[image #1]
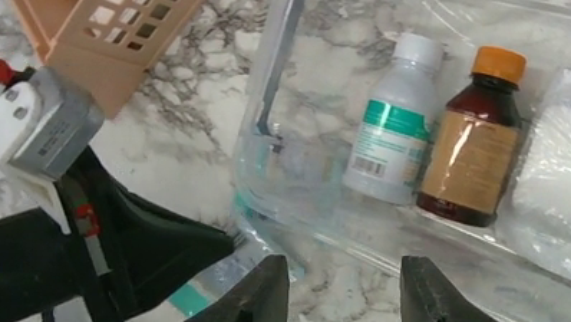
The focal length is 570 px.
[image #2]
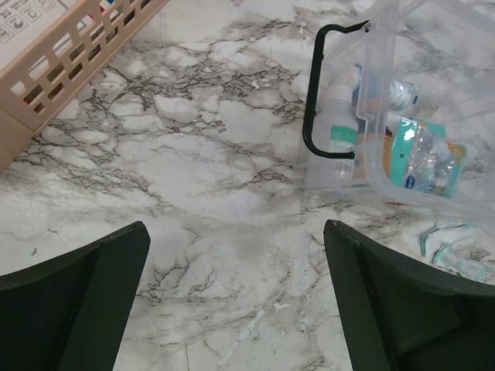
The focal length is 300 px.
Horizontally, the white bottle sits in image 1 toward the right.
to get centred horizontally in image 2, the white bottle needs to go left.
